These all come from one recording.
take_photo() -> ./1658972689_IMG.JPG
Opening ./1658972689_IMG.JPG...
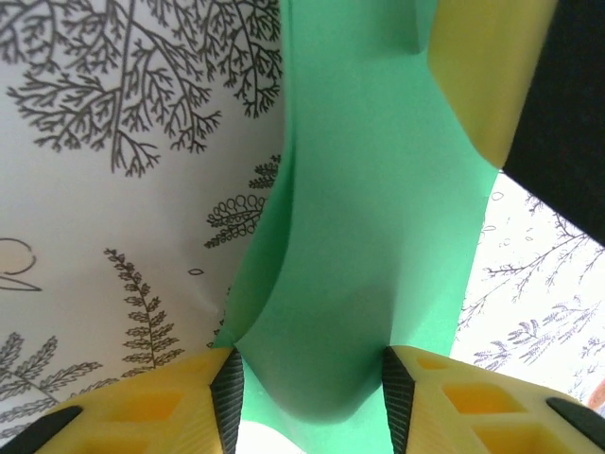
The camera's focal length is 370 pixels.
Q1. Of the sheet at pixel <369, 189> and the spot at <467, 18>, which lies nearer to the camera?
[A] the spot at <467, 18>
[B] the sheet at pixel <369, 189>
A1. A

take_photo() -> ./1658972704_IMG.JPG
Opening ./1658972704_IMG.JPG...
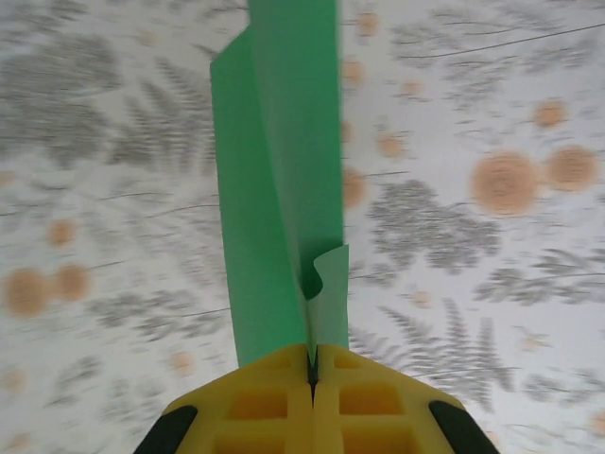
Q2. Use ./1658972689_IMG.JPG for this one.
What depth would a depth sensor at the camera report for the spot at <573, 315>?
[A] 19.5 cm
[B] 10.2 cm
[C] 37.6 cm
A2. A

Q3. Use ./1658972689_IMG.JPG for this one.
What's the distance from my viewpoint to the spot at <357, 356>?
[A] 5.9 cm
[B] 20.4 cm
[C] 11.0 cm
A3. C

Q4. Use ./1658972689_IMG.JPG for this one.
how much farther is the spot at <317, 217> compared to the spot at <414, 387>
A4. 2.1 cm

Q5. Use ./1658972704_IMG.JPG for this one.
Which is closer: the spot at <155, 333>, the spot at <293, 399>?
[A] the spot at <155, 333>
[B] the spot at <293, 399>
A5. B

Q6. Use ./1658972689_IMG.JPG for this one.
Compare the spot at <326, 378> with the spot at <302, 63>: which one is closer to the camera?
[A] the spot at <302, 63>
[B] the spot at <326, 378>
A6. A

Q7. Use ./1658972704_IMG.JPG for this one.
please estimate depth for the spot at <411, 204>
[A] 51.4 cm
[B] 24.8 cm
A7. B

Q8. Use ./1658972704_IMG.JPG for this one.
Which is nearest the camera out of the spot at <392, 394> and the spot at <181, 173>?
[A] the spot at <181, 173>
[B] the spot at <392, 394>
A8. B

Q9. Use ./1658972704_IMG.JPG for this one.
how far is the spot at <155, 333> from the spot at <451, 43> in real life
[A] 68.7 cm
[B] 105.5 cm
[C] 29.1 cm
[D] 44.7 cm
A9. C

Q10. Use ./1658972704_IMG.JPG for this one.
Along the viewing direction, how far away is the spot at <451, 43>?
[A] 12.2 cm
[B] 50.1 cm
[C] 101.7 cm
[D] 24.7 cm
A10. D

